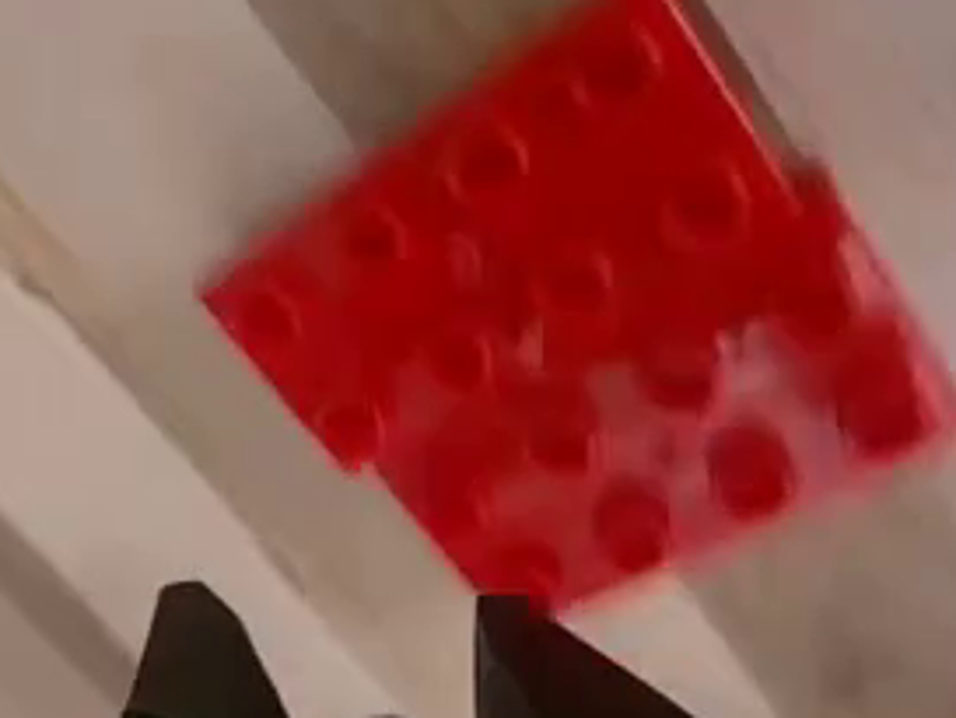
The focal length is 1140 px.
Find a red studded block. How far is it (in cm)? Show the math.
Pixel: (576, 323)
Opposite edges: (428, 122), (732, 533)
Size in the image = sqrt((732 - 428)**2 + (533 - 122)**2) = 511 px
Physical size ~ 6.0 cm
Distance from the camera = focal length * physical size / size in the image = 1140 * 6.0 / 511 = 13.4 cm
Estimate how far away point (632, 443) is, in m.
0.135
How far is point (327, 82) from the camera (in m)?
0.142
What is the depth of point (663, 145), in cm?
11.9
